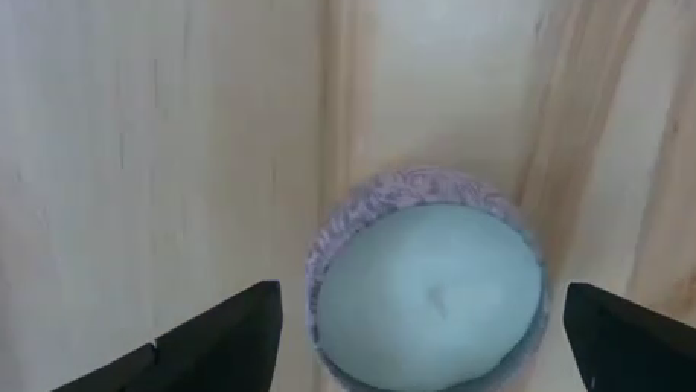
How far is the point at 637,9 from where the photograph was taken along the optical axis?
123 millimetres

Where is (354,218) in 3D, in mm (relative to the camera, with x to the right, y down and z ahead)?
(1, 5, 97)

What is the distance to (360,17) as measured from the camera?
0.121 metres

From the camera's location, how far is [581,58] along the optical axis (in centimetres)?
12.5

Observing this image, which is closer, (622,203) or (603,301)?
(603,301)

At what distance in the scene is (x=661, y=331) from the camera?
7.6cm

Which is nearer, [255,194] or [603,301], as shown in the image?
[603,301]

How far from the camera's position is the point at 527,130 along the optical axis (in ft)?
0.422

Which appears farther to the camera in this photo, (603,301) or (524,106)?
(524,106)

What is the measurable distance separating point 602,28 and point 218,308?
114 millimetres

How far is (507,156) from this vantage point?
130mm

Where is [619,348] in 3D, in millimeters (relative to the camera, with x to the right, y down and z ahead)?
(48, 27, 83)

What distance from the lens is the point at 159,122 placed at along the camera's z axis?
12.5 cm

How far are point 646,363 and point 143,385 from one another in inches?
2.96

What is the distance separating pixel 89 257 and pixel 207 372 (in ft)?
0.253

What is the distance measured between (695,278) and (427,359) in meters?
0.096

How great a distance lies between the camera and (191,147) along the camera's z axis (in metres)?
0.127
